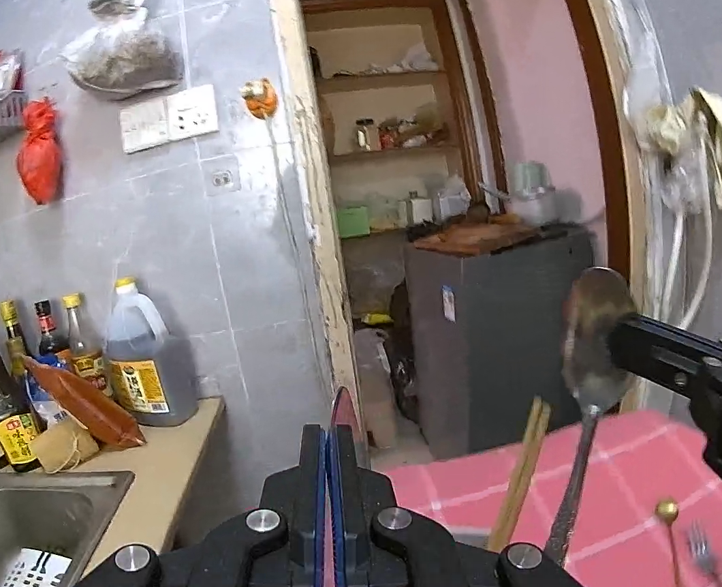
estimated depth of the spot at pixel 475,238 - 1.21 meters
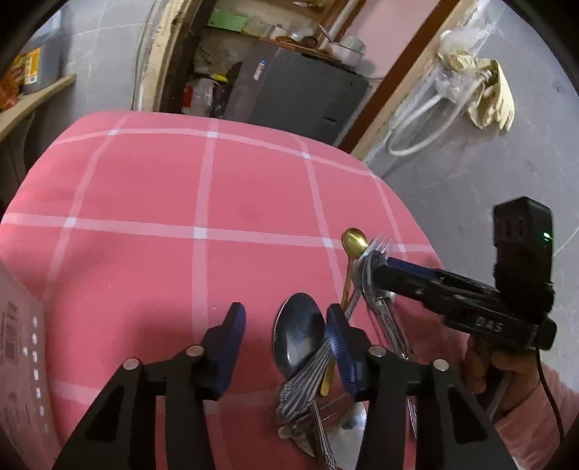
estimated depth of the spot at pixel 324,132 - 1.00 meters
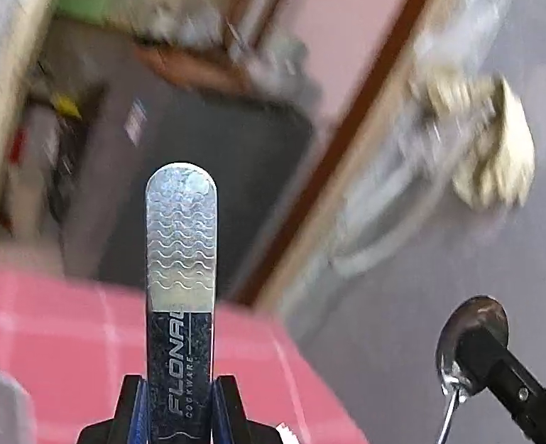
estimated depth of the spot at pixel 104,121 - 1.36 meters
